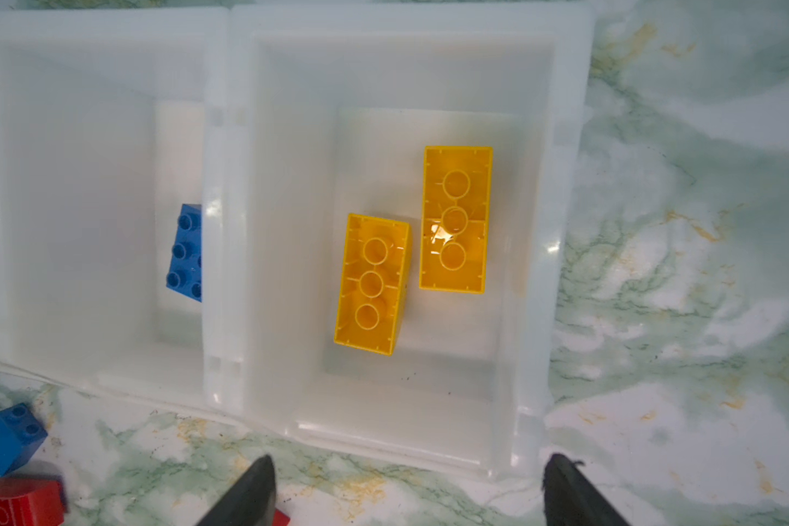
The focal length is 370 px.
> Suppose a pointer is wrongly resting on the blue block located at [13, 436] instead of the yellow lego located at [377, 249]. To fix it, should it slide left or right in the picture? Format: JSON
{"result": "right"}
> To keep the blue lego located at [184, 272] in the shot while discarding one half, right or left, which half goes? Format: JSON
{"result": "right"}
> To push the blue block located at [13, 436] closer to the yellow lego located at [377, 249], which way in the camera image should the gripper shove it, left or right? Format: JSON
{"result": "right"}
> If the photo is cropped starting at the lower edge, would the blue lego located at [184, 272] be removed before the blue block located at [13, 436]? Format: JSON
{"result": "no"}
